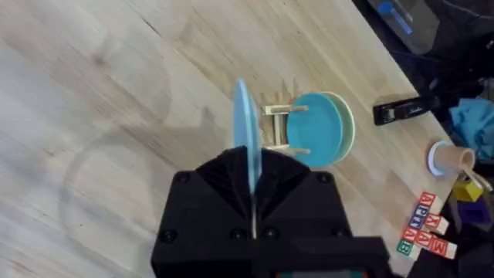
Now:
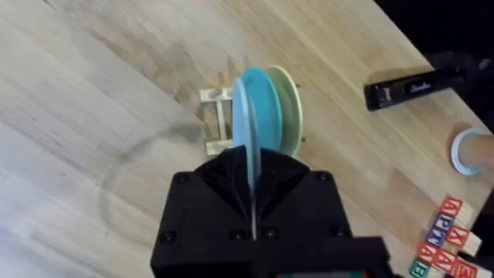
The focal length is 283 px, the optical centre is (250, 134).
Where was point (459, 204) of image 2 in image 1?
[433, 197]
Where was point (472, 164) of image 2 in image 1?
[441, 167]
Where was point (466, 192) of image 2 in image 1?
[436, 188]
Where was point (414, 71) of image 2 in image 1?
[407, 96]
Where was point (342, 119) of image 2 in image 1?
[357, 131]
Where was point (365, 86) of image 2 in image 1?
[373, 107]
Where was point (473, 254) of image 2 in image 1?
[443, 233]
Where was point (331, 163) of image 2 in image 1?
[348, 164]
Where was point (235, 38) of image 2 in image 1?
[287, 66]
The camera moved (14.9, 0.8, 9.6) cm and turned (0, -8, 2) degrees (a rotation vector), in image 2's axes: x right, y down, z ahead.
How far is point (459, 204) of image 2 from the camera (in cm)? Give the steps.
Same point in image 1: (433, 197)
Lens distortion: small
With the camera's turn undone = (433, 197) rotated by (0, 8, -2) degrees = (497, 196)
Parallax in x = 497 - 459 = 38 px
Pixels from centre = 497 - 250 = 247 px
Depth = (focal length * move right - pixels from centre * move ahead) / parallax = (283 * 14.9 - 247 * 9.6) / 38 = (4216.7 - 2371.2) / 38 = 1845.5 / 38 = 48.6 cm
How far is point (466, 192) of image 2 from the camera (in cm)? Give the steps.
Same point in image 1: (436, 188)
Lens distortion: small
With the camera's turn undone = (436, 188) rotated by (0, 8, -2) degrees = (501, 186)
Parallax in x = 501 - 466 = 35 px
Pixels from centre = 501 - 250 = 251 px
Depth = (focal length * move right - pixels from centre * move ahead) / parallax = (283 * 14.9 - 251 * 9.6) / 35 = (4216.7 - 2409.6) / 35 = 1807.1 / 35 = 51.6 cm
